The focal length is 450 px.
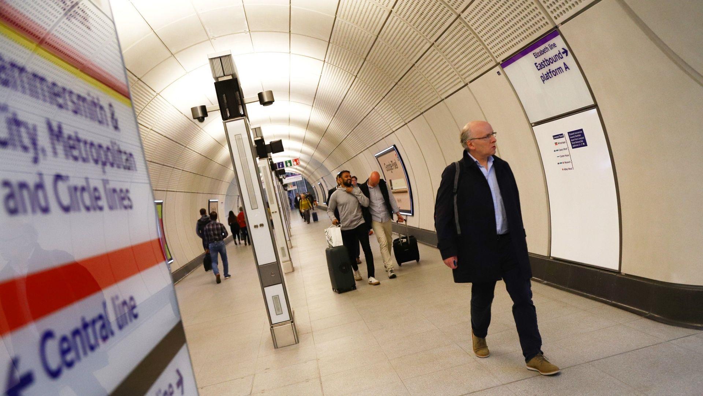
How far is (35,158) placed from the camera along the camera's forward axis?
88cm

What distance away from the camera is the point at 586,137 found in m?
5.19

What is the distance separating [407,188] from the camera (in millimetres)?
13320

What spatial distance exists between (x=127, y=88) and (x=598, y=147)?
5032 mm

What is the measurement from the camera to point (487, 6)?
547 centimetres

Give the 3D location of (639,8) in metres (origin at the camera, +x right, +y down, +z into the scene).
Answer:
(2.45, -1.61, 3.81)

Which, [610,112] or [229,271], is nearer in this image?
[610,112]

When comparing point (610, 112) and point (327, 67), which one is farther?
point (327, 67)

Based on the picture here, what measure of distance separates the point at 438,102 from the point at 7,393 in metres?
8.59

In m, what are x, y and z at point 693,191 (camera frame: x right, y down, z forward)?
(3.05, -0.06, 3.99)

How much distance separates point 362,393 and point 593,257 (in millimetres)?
3390

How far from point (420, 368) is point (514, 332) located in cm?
117

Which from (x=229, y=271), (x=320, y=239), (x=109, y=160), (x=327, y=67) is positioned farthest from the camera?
(x=320, y=239)

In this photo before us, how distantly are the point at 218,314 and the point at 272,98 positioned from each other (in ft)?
13.3

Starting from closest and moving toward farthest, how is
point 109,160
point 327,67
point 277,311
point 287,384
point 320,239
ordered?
point 109,160 → point 287,384 → point 277,311 → point 327,67 → point 320,239

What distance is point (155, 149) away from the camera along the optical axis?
1255 centimetres

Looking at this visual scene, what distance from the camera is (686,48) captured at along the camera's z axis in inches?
142

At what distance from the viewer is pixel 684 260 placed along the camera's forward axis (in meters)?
4.15

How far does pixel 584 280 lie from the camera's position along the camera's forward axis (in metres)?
5.46

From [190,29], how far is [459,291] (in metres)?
6.66

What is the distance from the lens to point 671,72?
3.83 meters

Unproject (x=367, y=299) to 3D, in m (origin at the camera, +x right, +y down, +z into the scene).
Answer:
(0.25, 1.57, 6.95)

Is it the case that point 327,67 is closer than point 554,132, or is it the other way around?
point 554,132
